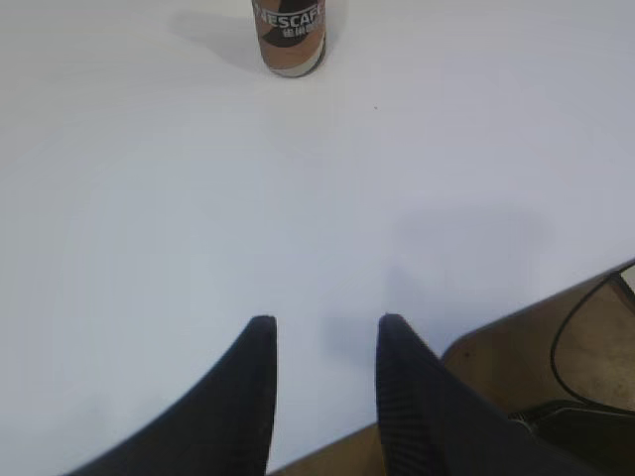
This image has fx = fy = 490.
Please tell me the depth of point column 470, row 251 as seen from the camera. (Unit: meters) approx. 0.349 meters
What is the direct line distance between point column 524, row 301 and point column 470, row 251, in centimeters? approx. 4.8 centimeters
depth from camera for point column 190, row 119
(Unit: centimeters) approx. 41.2 centimeters
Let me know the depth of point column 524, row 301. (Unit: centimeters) approx. 33.1 centimeters
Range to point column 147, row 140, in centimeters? approx. 40.4 centimeters
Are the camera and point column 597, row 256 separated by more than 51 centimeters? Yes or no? no
